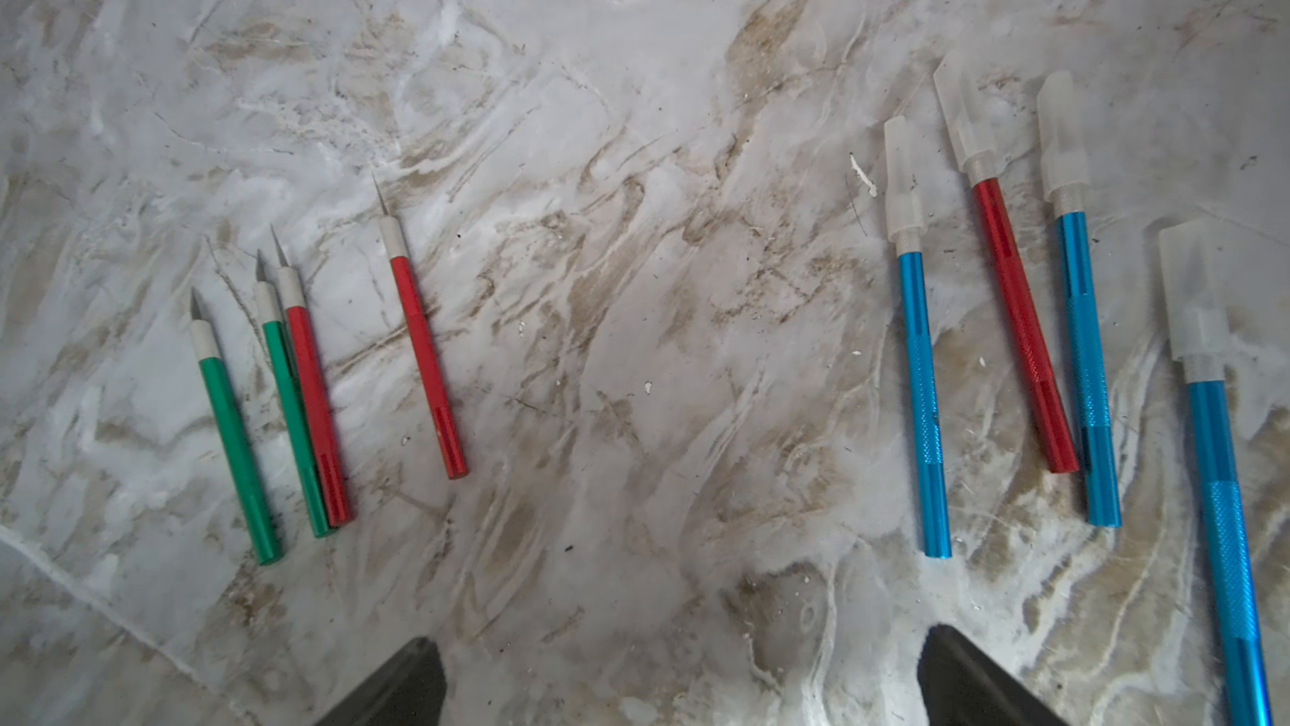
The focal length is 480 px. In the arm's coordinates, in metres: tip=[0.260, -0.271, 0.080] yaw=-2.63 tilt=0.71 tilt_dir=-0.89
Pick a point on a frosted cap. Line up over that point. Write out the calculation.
Frosted cap: pixel (1060, 133)
Going straight down, the gripper lands at: (703, 595)
Error right in the picture: about 0.127 m
Error up in the picture: about 0.144 m
Picture right, in the arm's axes = (cos(yaw), sin(yaw)) = (cos(-2.63), sin(-2.63)) = (-0.872, -0.490)
Picture up, in the arm's axes = (-sin(yaw), cos(yaw)) = (0.490, -0.872)
Move = error right * picture right + error up * picture up = 0.127 * (-0.872, -0.490) + 0.144 * (0.490, -0.872) = (-0.040, -0.188) m
New position = tip + move = (0.260, -0.271) + (-0.040, -0.188) = (0.220, -0.459) m
Length of the move = sqrt((-0.040)^2 + (-0.188)^2) = 0.192 m
Lined up before the move (within 0.02 m)? 0.192 >= 0.02, so no
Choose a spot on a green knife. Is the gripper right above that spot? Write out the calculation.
Green knife: pixel (205, 343)
Going straight down, the gripper lands at: (703, 595)
Error right in the picture: about -0.224 m
Error up in the picture: about 0.095 m
Picture right, in the arm's axes = (cos(yaw), sin(yaw)) = (cos(-2.63), sin(-2.63)) = (-0.872, -0.490)
Picture up, in the arm's axes = (-sin(yaw), cos(yaw)) = (0.490, -0.872)
Move = error right * picture right + error up * picture up = -0.224 * (-0.872, -0.490) + 0.095 * (0.490, -0.872) = (0.242, 0.027) m
New position = tip + move = (0.260, -0.271) + (0.242, 0.027) = (0.502, -0.244) m
Length of the move = sqrt(0.242^2 + 0.027^2) = 0.244 m
Lined up (within 0.02 m)? 0.244 >= 0.02, so no
